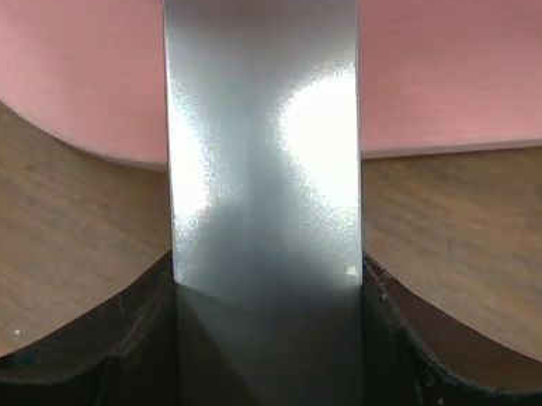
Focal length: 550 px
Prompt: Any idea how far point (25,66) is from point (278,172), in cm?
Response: 10.6 centimeters

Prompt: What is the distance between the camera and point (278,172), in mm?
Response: 119 millimeters

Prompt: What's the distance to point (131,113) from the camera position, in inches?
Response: 6.9 inches

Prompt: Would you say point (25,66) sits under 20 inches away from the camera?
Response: yes

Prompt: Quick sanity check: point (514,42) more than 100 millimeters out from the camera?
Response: yes

